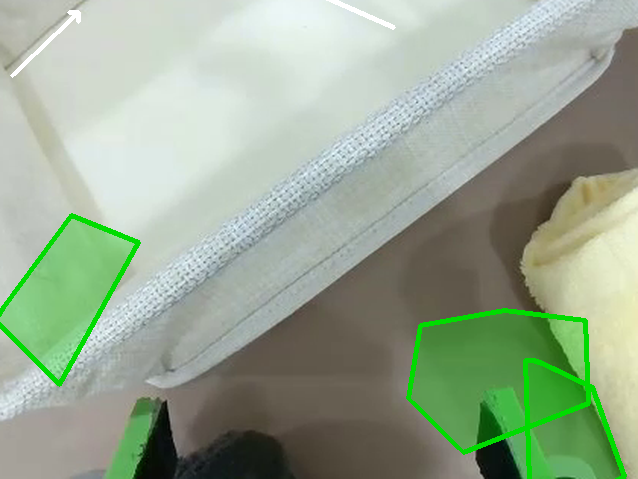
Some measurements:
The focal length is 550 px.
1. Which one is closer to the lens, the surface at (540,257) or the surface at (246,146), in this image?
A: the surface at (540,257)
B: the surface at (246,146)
A
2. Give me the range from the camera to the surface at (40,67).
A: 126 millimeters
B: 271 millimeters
B
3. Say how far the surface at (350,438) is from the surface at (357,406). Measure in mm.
15 millimeters
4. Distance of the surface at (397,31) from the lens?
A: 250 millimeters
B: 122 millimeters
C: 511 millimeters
A
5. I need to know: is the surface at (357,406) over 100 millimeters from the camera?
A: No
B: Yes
B
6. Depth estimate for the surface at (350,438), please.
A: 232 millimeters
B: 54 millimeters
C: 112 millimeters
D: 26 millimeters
A
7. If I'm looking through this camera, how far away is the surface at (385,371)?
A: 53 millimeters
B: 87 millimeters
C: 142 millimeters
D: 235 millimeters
D
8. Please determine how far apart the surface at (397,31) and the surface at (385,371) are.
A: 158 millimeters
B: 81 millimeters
A
